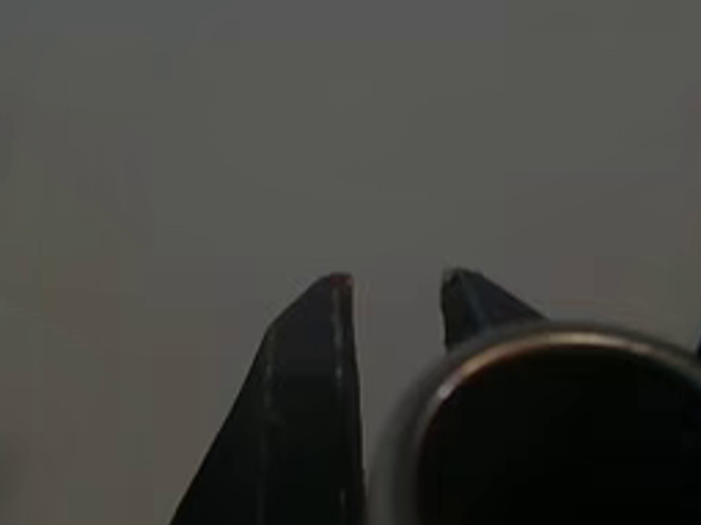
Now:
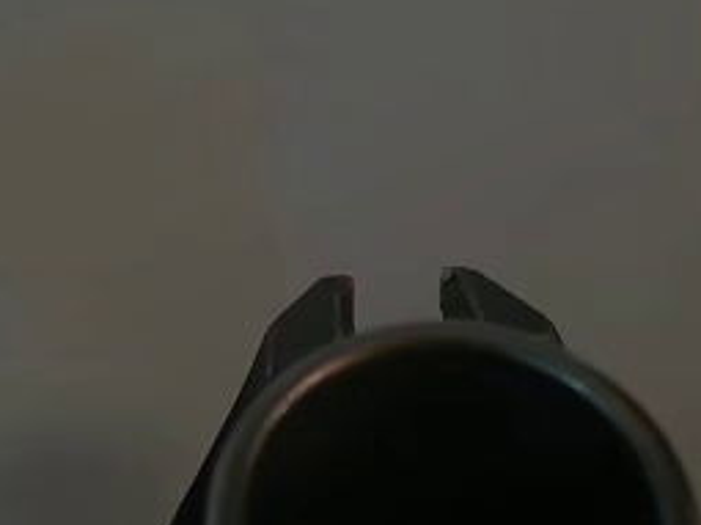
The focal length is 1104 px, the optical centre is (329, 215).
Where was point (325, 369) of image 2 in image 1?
on the gripper
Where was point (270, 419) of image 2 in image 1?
on the gripper
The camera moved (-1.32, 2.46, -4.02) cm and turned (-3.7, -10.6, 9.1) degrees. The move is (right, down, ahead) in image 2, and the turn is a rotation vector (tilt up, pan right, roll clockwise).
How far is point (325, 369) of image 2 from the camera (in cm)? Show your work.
Same point in image 1: it moves with the camera, so can't triangulate
Depth ≈ 6.5 cm
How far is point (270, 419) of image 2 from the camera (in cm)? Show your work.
Same point in image 1: it moves with the camera, so can't triangulate
Depth ≈ 6.4 cm
